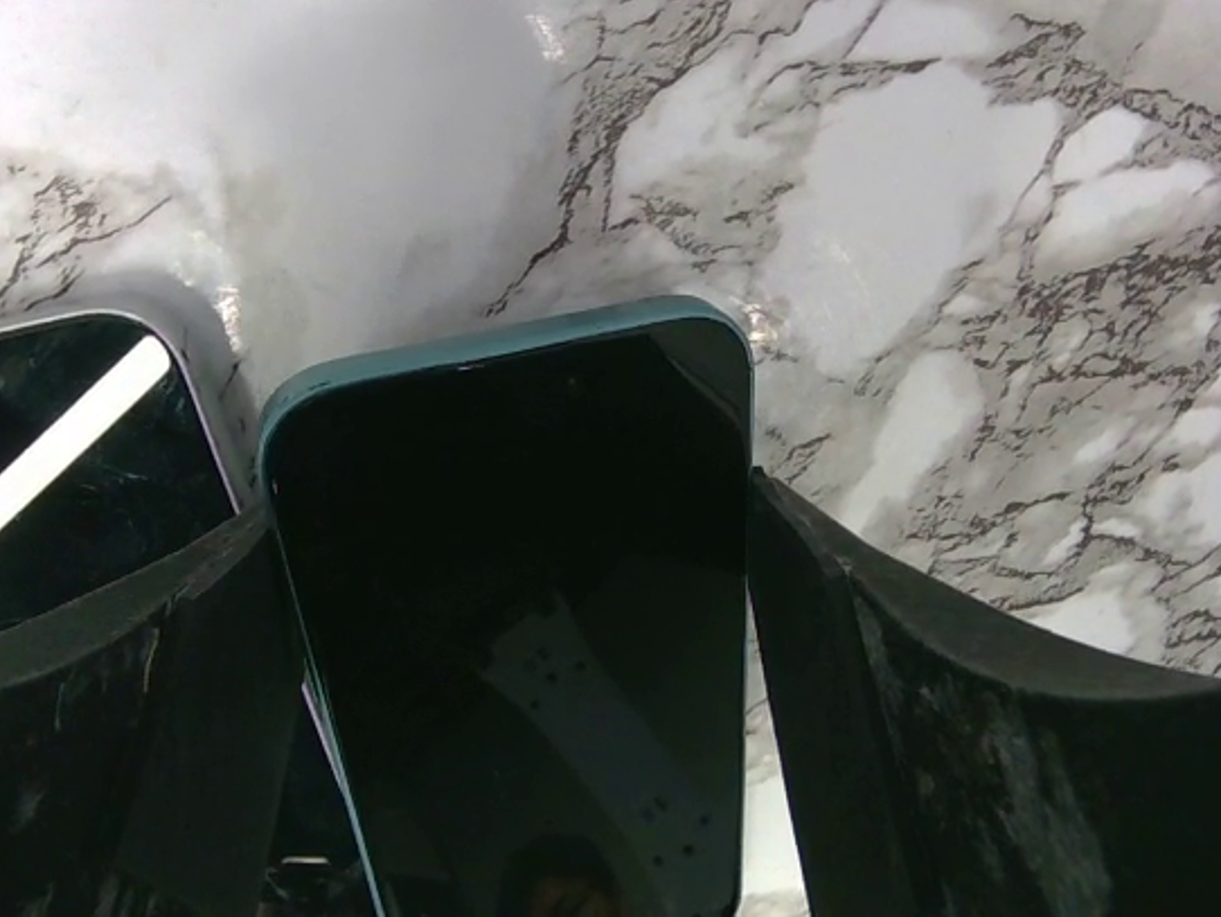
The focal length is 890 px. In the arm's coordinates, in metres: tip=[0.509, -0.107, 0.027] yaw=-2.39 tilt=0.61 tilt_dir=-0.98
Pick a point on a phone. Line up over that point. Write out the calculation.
Phone: at (507, 510)
Going straight down, the gripper lands at: (535, 498)
Error right in the image ≈ -0.004 m
Error up in the image ≈ 0.000 m
Image right, in the arm's axes = (cos(yaw), sin(yaw)) = (cos(-2.39), sin(-2.39)) = (-0.731, -0.683)
Image up, in the arm's axes = (-sin(yaw), cos(yaw)) = (0.683, -0.731)
Move = error right * image right + error up * image up = -0.004 * (-0.731, -0.683) + 0.000 * (0.683, -0.731) = (0.003, 0.003) m
New position = tip + move = (0.509, -0.107) + (0.003, 0.003) = (0.512, -0.104) m
Distance to move = sqrt(0.003^2 + 0.003^2) = 0.004 m
Lined up before moving (within 0.02 m)? 0.004 < 0.02, so yes
